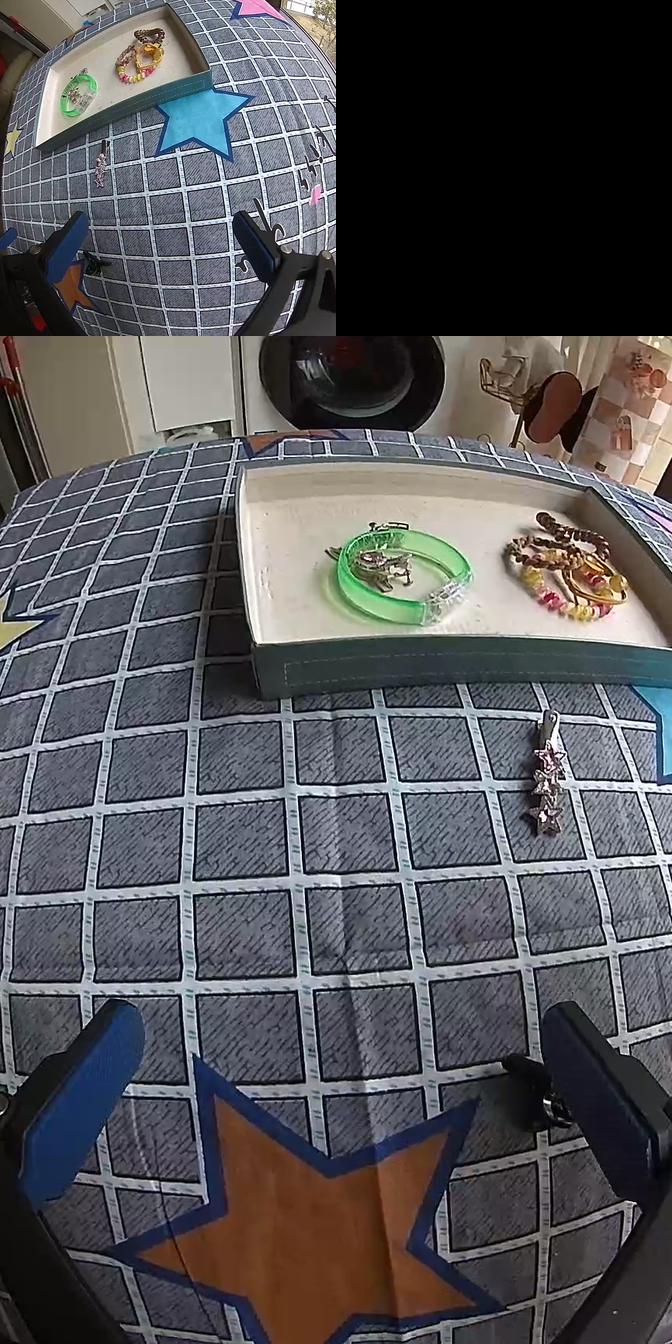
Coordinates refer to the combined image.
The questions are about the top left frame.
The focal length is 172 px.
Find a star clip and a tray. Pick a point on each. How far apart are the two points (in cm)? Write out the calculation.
Star clip: at (101, 168), depth ≈ 21.3 cm
Tray: at (136, 104), depth ≈ 20.0 cm
Difference in the image plane ≈ 9.2 cm
Depth difference = 21.3 - 20.0 = 1.3 cm
Distance = √(difference in the image plane² + depth difference²) = √(9.2² + 1.3²) = 9.3 cm
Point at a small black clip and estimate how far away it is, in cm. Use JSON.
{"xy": [94, 263], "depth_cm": 19.0}
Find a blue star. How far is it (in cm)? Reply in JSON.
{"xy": [200, 121], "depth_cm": 19.1}
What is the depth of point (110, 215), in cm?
20.4
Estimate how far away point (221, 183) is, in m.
0.17
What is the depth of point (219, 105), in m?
0.19
